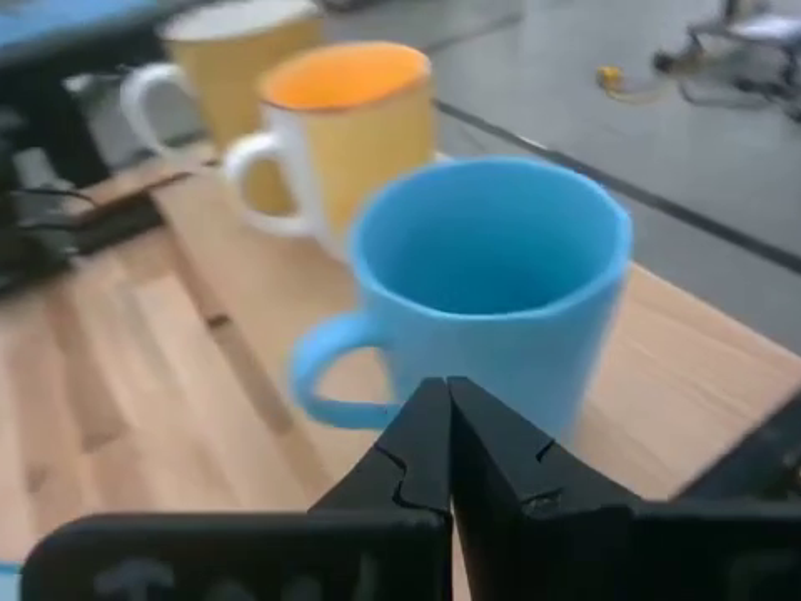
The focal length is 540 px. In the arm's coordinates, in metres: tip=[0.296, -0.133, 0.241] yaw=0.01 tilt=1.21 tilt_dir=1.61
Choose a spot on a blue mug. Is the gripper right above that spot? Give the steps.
Blue mug: at (496, 286)
Where the gripper would land: below the picture
Error right in the picture ≈ 0.027 m
Error up in the picture ≈ 0.094 m
Picture right, in the arm's axes = (cos(yaw), sin(yaw)) = (cos(0.01), sin(0.01)) = (1.000, 0.010)
Picture up, in the arm's axes = (-sin(yaw), cos(yaw)) = (-0.010, 1.000)
Move = error right × picture right + error up × picture up = 0.027 × (1.000, 0.010) + 0.094 × (-0.010, 1.000) = (0.026, 0.094) m
New position = tip + move = (0.296, -0.133) + (0.026, 0.094) = (0.322, -0.039) m
Distance to move = √(0.026² + 0.094²) = 0.098 m
Lined up (within 0.02 m)? 0.098 ≥ 0.02, so no
